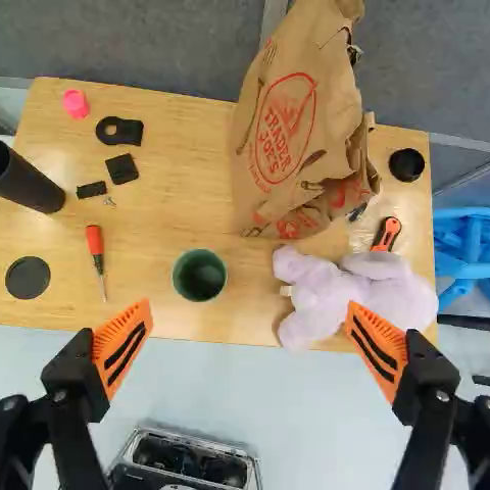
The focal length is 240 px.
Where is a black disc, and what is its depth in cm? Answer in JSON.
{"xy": [29, 275], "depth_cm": 53.0}
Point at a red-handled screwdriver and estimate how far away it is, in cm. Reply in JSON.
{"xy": [94, 234], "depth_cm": 53.2}
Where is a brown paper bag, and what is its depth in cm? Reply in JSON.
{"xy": [303, 173], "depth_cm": 33.1}
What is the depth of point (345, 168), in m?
0.263
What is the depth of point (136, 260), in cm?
55.6
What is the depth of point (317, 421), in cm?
117.6
